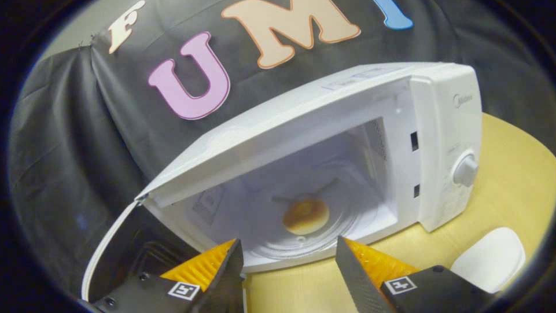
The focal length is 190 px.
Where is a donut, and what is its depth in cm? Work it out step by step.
Location: (306, 214)
Endpoints: (283, 224), (328, 209)
Apparent size = sqrt((328 - 283)^2 + (224 - 209)^2) = 47 px
True size: about 8.3 cm
Depth = focal length * true size / apparent size = 190 * 8.3 / 47 = 33.6 cm
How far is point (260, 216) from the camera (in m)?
0.357
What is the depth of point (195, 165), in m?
0.158
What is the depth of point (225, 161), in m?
0.156
